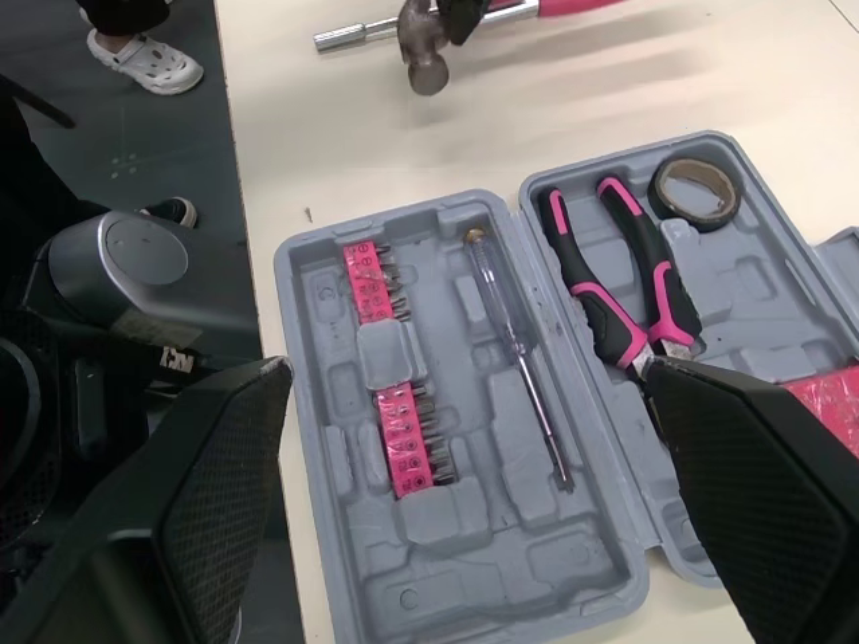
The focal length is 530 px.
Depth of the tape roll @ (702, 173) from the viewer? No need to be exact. Estimated at 27 cm.
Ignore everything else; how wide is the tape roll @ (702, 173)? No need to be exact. Probably around 4 cm.
